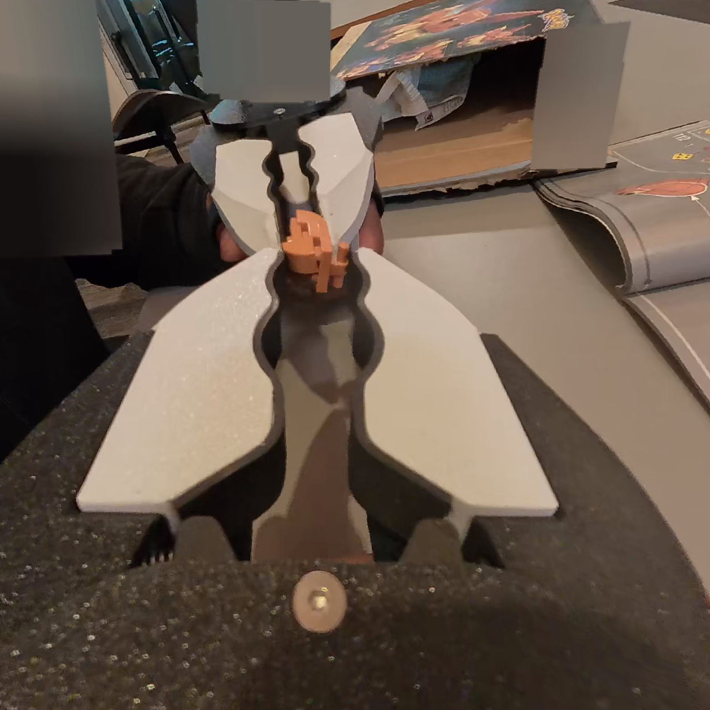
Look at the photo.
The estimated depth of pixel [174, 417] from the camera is 75mm.
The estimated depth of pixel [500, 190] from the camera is 335mm.
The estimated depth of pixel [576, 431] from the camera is 80mm.
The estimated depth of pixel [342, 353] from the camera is 266mm.
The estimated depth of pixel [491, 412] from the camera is 82mm.
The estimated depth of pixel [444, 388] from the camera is 85mm.
